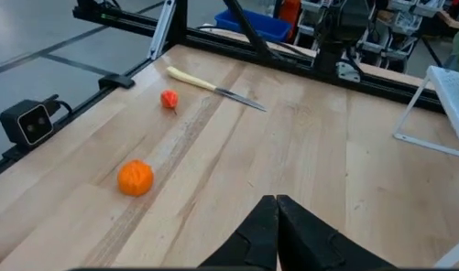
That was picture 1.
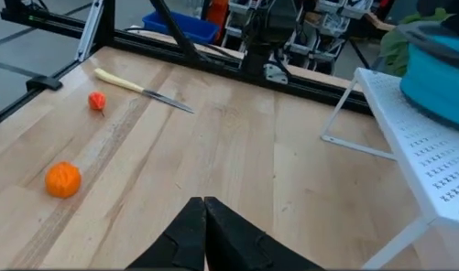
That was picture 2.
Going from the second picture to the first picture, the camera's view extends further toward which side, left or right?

left

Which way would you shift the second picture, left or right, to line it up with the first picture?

right

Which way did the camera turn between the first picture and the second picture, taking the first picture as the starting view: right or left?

right

